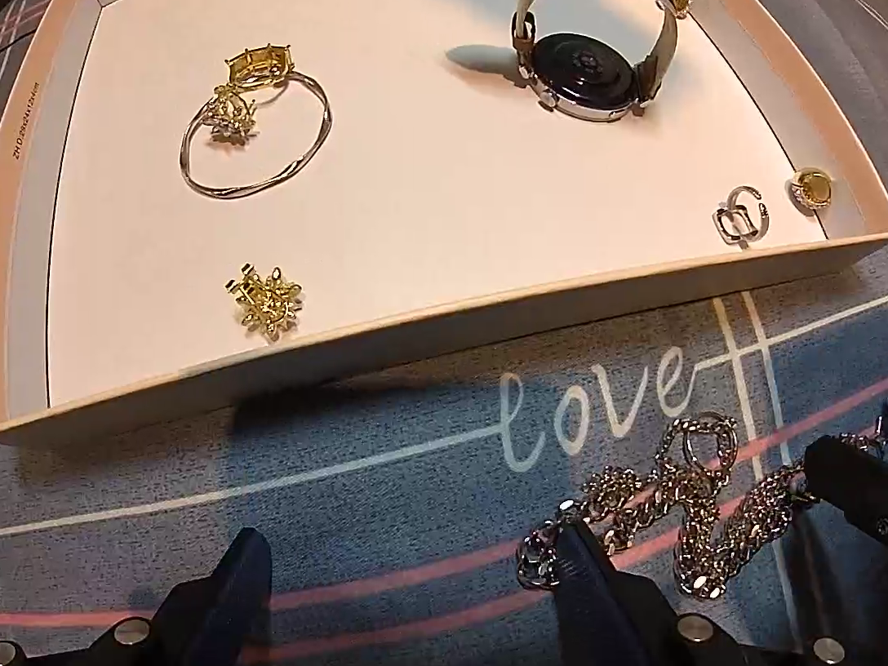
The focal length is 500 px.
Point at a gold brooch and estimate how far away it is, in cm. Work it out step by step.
Position in the image: (267, 299)
Endpoints: (241, 326), (287, 278)
Span in pixels = sqrt((287 - 241)^2 + (326 - 278)^2) = 66 px
Actual span ≈ 1.8 cm
Distance from the camera = focal length * actual span / span in pixels = 500 * 1.8 / 66 = 13.6 cm
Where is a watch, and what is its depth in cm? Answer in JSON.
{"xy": [585, 71], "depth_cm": 13.4}
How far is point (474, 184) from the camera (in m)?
0.137
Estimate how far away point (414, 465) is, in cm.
12.3
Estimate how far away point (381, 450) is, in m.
0.124
